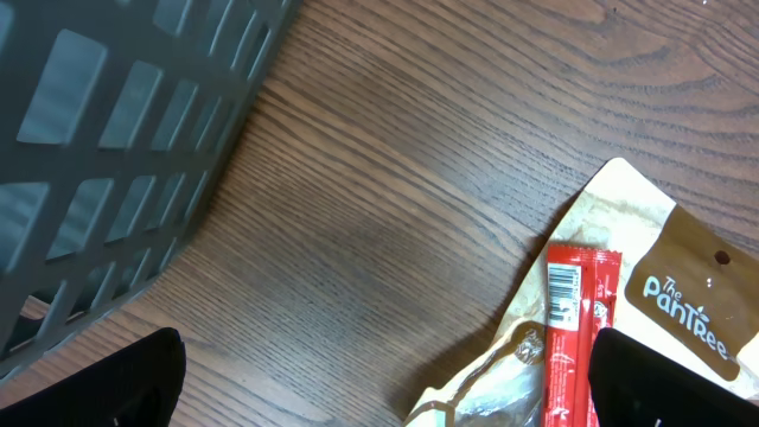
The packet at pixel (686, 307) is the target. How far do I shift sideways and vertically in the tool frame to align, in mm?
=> Right by 158 mm and down by 57 mm.
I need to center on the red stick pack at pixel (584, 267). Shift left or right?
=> Right.
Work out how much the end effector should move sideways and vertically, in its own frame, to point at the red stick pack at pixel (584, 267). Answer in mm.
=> Right by 103 mm and down by 37 mm.
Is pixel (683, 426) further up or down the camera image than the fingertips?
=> Down.
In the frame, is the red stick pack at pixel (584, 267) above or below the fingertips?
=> Above.
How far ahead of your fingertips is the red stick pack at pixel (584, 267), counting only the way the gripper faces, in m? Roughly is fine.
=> 0.09 m.
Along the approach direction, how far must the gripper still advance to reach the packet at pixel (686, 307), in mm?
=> 85 mm.
